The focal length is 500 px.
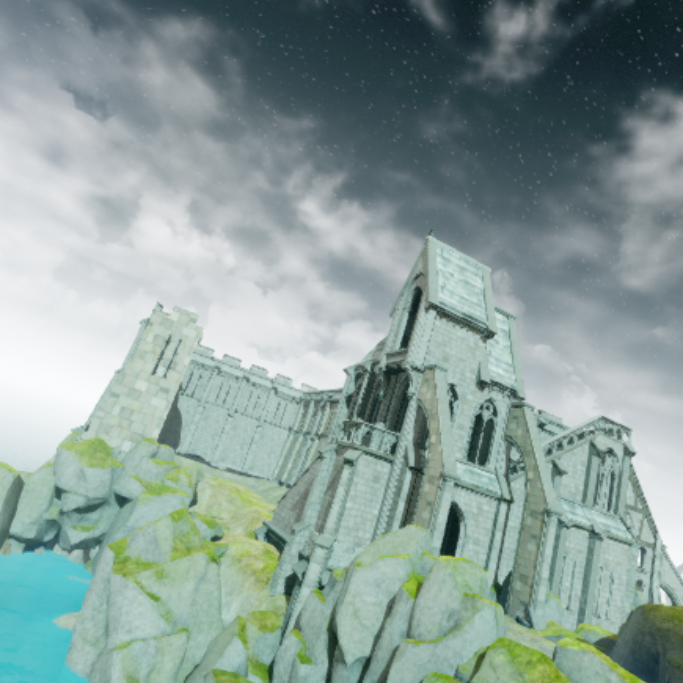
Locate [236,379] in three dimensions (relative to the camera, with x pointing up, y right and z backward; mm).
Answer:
(-4659, -12551, -62767)

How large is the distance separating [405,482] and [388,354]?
873 cm

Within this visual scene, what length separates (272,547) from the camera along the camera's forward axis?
111 feet

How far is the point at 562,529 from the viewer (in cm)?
3218

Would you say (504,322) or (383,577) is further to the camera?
(504,322)

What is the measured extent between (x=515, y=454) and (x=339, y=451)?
14067mm

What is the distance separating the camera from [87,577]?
38.8 meters

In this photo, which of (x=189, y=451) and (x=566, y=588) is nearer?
(x=566, y=588)

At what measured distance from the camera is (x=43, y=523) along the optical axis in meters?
40.5

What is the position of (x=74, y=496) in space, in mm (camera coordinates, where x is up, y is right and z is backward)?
(-11820, -20096, -40650)

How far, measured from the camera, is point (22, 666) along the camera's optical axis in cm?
2649

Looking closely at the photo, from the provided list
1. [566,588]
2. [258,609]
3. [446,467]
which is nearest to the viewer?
[446,467]

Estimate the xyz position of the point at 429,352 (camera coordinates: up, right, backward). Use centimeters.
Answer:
(-75, 559, -3111)

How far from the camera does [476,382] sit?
3197cm

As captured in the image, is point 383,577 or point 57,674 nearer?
point 383,577

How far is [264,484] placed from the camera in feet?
192

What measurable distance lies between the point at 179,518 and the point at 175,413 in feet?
106

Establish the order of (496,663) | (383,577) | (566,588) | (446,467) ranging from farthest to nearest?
(566,588) > (446,467) > (383,577) > (496,663)

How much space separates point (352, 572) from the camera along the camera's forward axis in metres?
22.9

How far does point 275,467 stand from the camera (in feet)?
206

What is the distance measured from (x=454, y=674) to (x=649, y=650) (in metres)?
10.0

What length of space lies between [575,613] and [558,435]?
11.0m

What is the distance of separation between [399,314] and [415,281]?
2538 mm
